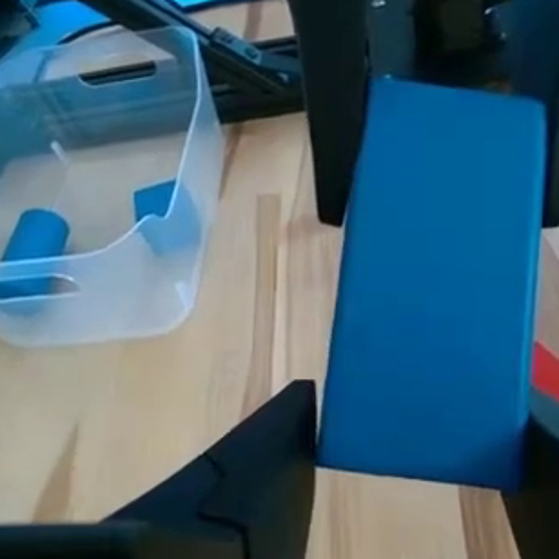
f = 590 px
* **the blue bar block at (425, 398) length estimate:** 6.1 cm.
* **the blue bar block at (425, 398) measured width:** 2.9 cm.
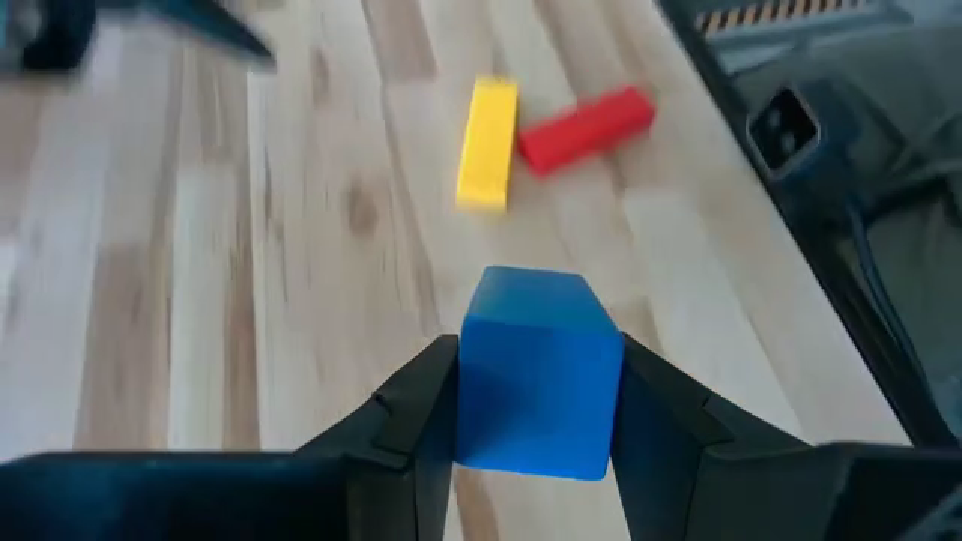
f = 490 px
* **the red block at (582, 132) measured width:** 3.3 cm.
